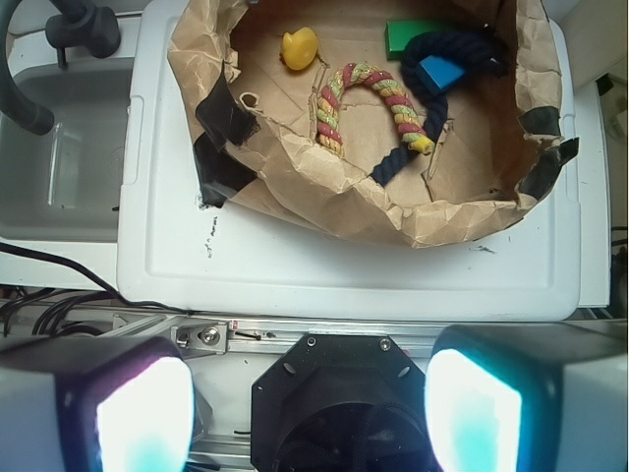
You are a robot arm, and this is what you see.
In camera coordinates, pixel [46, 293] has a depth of 31.2 cm.
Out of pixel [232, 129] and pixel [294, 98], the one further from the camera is pixel [294, 98].
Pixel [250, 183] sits 25.9 cm from the camera.
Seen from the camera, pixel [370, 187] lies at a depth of 18.6 cm.
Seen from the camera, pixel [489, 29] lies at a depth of 25.1 cm.
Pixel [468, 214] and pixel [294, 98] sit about 18.4 cm from each other.
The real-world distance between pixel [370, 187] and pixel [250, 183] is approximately 10.9 cm.
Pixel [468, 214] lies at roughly 19.4 cm from the camera.
